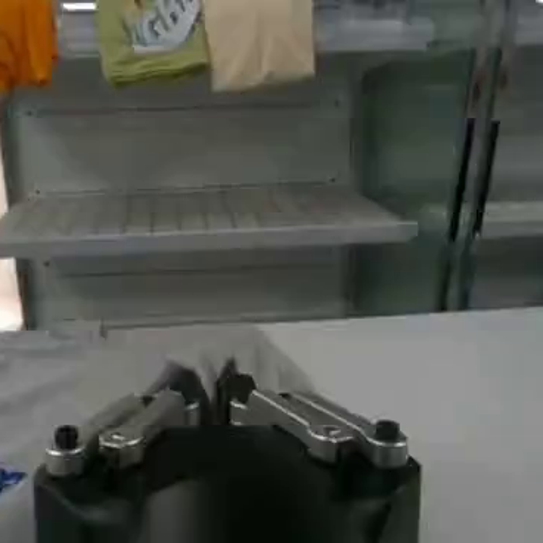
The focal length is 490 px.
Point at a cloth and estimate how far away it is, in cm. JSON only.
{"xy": [2, 31], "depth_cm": 81.8}
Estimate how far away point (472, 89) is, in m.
0.812
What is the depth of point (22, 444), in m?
0.314
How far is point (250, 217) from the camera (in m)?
1.061
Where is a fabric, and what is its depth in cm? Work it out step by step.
Pixel: (260, 31)
Endpoints: (208, 46), (313, 41)
Apparent size = sqrt((313 - 208)^2 + (46 - 41)^2) = 105 px
Physical size: about 18.7 cm
Depth = focal length * physical size / apparent size = 490 * 18.7 / 105 = 87.3 cm
